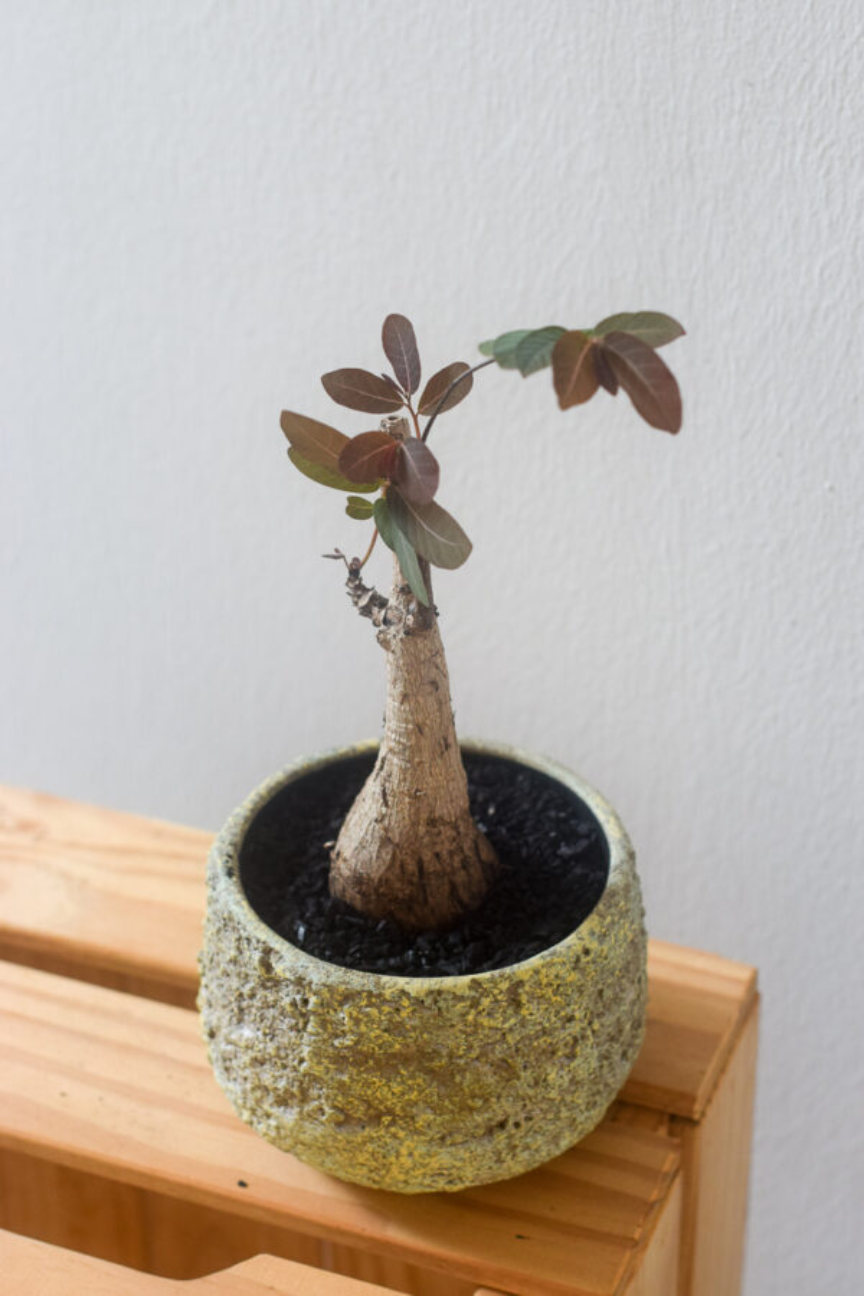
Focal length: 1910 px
Operator: The textured pot @ [424, 1033] or the wooden plank @ [689, 1027], which one's closer? Answer in JSON.
Robot: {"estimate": "textured pot"}
Operator: The phyllanthus mirabilis plant @ [398, 497]: how wide? Measure in inches. Answer in JSON.
Robot: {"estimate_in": 4.5}
Operator: Do you know how wide the textured pot @ [424, 1033] is? Measure in inches. Answer in JSON.
Robot: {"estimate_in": 5.5}
Operator: How far away from the viewer does the phyllanthus mirabilis plant @ [398, 497] sit? Measure in inches. Answer in JSON.
Robot: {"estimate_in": 22.3}
Operator: How far does the camera sit from the potted plant @ [431, 851]? Measure in inches. Answer in JSON.
Robot: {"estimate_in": 24.9}
